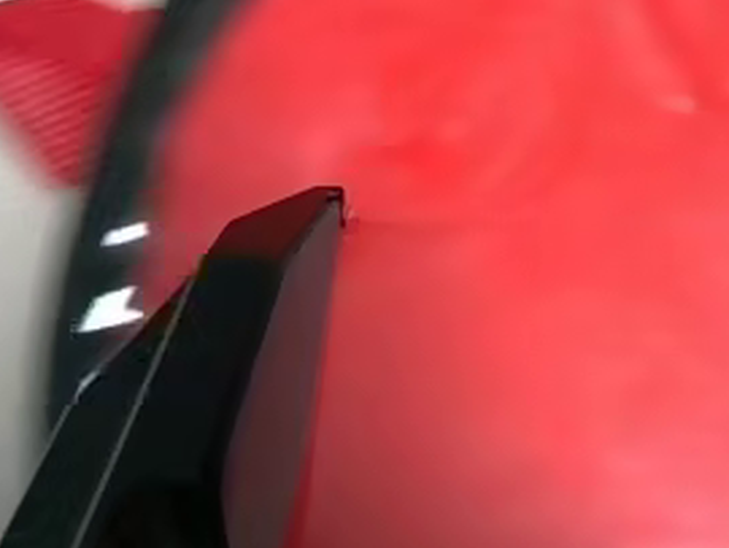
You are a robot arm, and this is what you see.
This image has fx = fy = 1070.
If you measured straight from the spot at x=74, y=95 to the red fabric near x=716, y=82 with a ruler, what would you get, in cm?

9.2 centimeters.

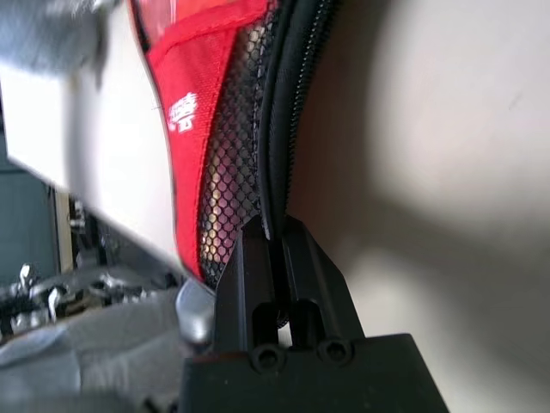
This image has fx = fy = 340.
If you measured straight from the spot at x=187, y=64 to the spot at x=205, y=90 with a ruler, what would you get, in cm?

2.1 centimeters.

